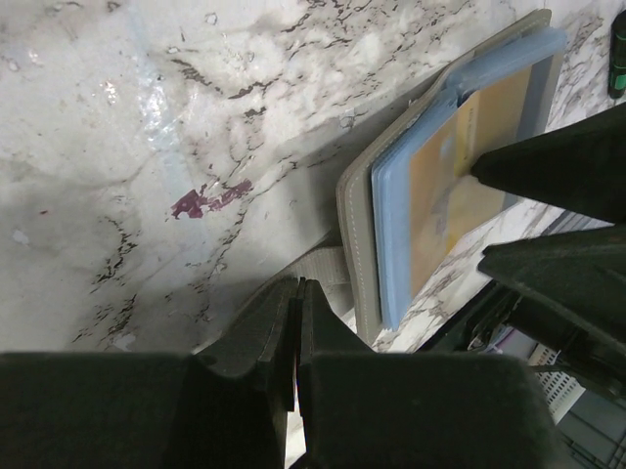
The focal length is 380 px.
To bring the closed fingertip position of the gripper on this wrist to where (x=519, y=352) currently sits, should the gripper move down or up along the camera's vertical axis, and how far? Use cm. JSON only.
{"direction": "down", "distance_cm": 14.3}

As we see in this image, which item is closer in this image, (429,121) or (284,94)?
(284,94)

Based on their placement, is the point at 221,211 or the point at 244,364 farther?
the point at 221,211

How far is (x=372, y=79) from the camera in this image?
13.2cm

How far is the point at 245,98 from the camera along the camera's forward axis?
103 millimetres

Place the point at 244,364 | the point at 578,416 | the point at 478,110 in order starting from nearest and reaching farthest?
the point at 244,364
the point at 478,110
the point at 578,416

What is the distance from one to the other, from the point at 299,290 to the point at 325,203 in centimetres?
3.6

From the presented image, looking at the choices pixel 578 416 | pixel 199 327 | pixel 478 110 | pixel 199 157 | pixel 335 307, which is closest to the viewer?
pixel 199 157

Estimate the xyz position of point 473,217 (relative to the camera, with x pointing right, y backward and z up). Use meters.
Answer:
(0.085, -0.206, 0.012)

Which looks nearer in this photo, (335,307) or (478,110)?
(478,110)

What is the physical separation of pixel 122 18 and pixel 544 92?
18.4cm

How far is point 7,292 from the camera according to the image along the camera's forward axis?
0.086m

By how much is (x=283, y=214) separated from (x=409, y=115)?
59 millimetres

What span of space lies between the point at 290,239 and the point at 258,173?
33 millimetres

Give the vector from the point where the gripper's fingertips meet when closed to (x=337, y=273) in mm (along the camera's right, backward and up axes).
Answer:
(16, -20, 4)

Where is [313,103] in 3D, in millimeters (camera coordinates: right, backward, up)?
(-1, -120, 43)

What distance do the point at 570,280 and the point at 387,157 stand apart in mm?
77

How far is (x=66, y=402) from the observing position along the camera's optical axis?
31 mm

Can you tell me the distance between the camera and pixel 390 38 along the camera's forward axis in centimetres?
12.8

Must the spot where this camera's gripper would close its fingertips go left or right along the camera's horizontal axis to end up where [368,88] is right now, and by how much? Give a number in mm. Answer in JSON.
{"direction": "right", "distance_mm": 25}

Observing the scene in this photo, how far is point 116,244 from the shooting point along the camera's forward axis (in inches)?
3.87

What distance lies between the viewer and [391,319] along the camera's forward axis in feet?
0.572

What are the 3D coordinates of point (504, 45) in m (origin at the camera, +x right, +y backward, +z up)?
(0.084, -0.169, 0.086)

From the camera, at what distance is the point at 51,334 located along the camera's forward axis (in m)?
0.098

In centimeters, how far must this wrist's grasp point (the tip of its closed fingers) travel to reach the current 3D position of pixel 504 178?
11.1

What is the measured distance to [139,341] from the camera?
0.118 metres
